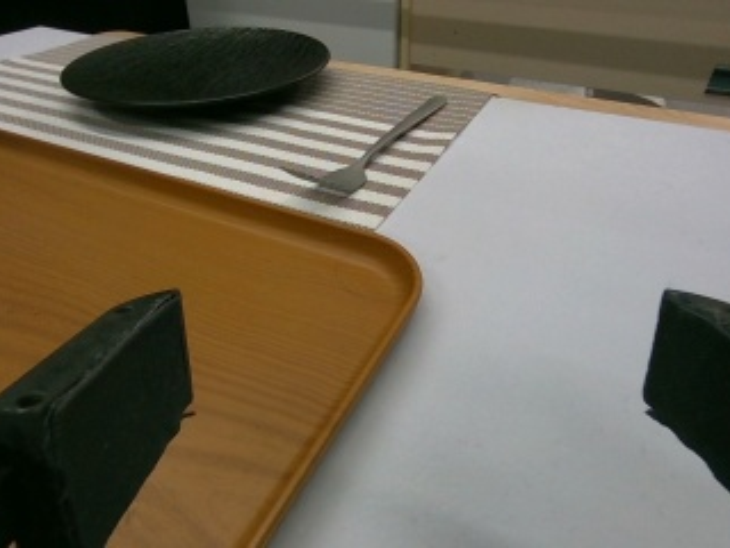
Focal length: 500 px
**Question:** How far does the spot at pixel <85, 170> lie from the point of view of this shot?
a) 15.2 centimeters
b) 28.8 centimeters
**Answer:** b

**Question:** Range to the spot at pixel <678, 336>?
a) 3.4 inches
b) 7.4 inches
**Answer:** a

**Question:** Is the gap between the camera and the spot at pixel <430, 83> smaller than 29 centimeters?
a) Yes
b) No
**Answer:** b

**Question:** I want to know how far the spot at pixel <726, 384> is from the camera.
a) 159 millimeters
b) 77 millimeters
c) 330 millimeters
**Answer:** b

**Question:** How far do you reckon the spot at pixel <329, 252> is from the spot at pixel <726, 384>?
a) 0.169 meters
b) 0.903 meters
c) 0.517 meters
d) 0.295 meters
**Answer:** a

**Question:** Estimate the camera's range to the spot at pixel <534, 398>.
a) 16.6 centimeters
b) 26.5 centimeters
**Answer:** a

